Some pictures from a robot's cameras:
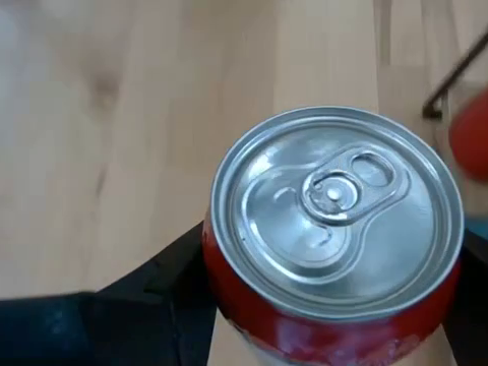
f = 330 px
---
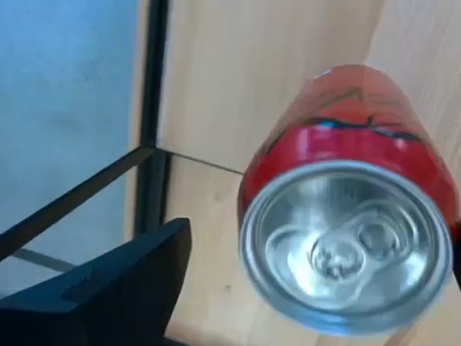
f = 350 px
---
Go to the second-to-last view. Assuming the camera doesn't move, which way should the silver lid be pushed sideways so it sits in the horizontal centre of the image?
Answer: Left
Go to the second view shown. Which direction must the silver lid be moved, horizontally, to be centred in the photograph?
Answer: Left
